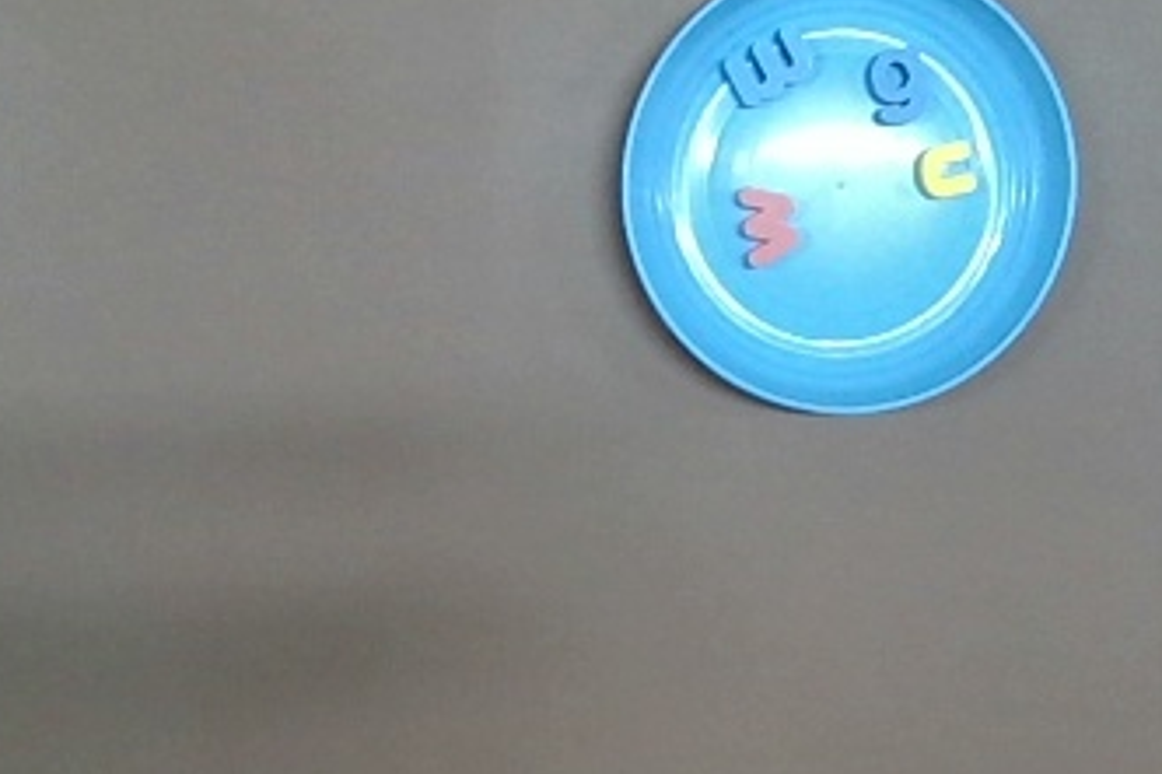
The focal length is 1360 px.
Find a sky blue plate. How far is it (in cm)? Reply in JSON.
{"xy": [848, 173], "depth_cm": 60.0}
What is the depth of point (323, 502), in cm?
61.7
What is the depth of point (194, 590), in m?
0.620
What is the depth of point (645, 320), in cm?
61.2
